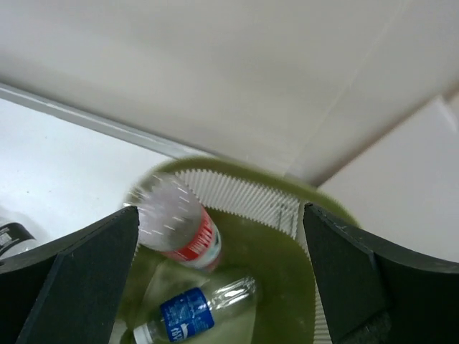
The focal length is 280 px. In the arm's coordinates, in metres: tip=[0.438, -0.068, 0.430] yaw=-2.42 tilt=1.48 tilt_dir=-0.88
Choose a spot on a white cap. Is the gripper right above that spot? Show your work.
White cap: at (142, 330)
Spot straight below the gripper: (168, 313)
Gap right in the picture ≈ -0.036 m
Gap up in the picture ≈ -0.021 m
Picture right, in the arm's axes = (cos(yaw), sin(yaw)) = (cos(-2.42), sin(-2.42)) = (-0.751, -0.661)
Picture up, in the arm's axes = (-sin(yaw), cos(yaw)) = (0.661, -0.751)
Move = gap right × picture right + gap up × picture up = -0.036 × (-0.751, -0.661) + (-0.021) × (0.661, -0.751) = (0.013, 0.040) m
Target = tip + move = (0.438, -0.068) + (0.013, 0.040) = (0.451, -0.028) m
Length of the move = √(0.013² + 0.040²) = 0.042 m
Lined up (within 0.02 m)? 0.042 ≥ 0.02, so no
